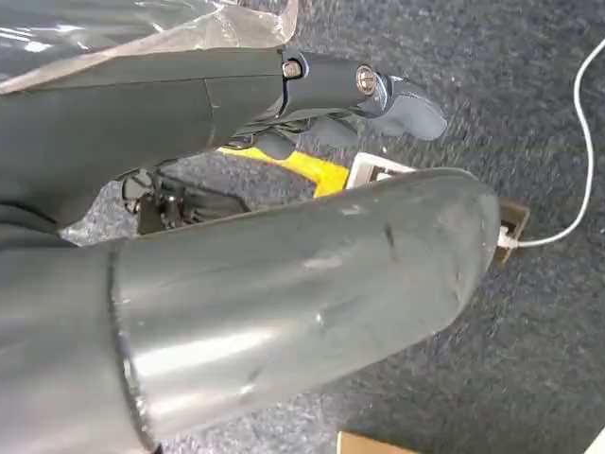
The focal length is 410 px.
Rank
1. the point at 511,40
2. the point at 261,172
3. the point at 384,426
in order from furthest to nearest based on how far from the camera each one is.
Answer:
the point at 384,426
the point at 261,172
the point at 511,40

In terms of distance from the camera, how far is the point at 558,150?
0.622 metres

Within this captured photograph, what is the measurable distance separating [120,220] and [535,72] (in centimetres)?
75.6

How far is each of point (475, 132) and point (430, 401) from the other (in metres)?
0.561

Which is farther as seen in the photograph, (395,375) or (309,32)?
(395,375)

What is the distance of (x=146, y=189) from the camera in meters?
0.733

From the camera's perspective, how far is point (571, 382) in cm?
77.3

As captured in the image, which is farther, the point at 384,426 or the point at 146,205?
the point at 384,426

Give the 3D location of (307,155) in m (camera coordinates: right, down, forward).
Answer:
(0.010, -0.121, 0.689)

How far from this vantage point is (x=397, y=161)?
2.198 ft

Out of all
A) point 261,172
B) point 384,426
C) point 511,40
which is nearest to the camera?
point 511,40

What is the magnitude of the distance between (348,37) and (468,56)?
0.186m

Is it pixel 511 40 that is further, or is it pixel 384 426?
pixel 384 426

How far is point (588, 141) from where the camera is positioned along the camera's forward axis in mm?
607

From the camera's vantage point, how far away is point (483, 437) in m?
0.850

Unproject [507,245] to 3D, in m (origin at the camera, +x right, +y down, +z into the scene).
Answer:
(0.362, 0.033, 0.684)

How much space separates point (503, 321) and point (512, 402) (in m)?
0.208

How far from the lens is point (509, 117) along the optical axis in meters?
0.617

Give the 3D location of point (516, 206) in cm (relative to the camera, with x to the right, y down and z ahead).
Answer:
(36.7, -3.5, 66.1)

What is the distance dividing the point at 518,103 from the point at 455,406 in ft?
2.028

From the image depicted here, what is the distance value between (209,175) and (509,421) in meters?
0.798

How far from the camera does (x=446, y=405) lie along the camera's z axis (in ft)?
2.728

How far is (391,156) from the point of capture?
0.669m
